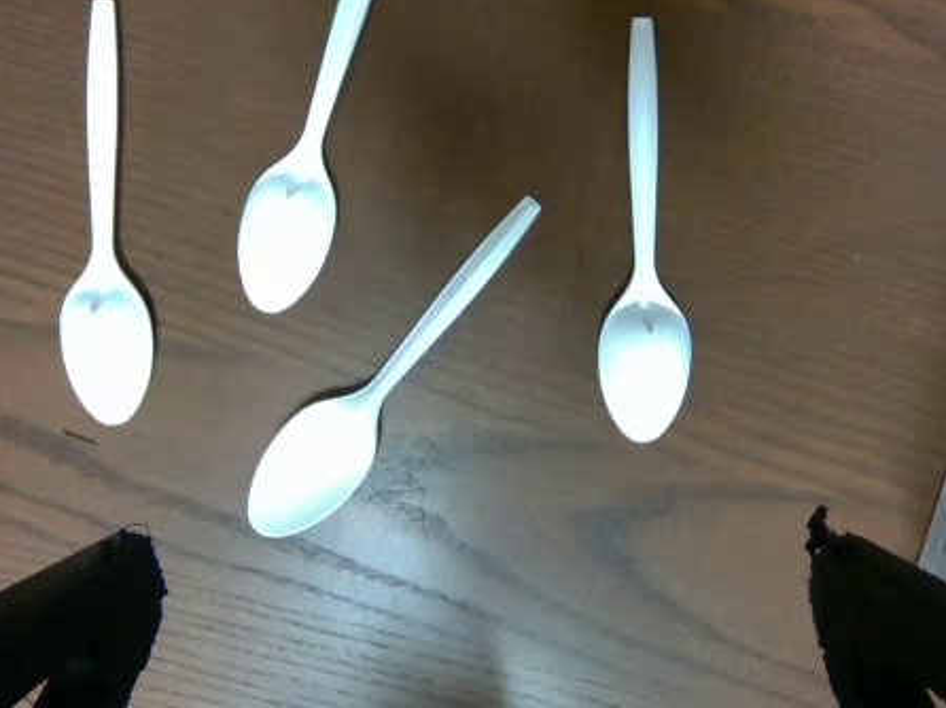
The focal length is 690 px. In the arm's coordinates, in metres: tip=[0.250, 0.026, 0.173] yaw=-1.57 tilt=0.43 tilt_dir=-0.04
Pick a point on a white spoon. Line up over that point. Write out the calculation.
White spoon: at (645, 333)
Going straight down, the gripper lands at: (464, 396)
Offset right in the picture: about 0.072 m
Offset up in the picture: about 0.027 m
Picture right, in the arm's axes = (cos(yaw), sin(yaw)) = (cos(-1.57), sin(-1.57)) = (0.001, -1.000)
Picture up, in the arm's axes = (-sin(yaw), cos(yaw)) = (1.000, 0.001)
Move = offset right * picture right + offset up * picture up = 0.072 * (0.001, -1.000) + 0.027 * (1.000, 0.001) = (0.027, -0.072) m
New position = tip + move = (0.250, 0.026) + (0.027, -0.072) = (0.277, -0.046) m
Length of the move = sqrt(0.027^2 + (-0.072)^2) = 0.077 m
Lined up before the move (within 0.02 m)? 0.077 >= 0.02, so no
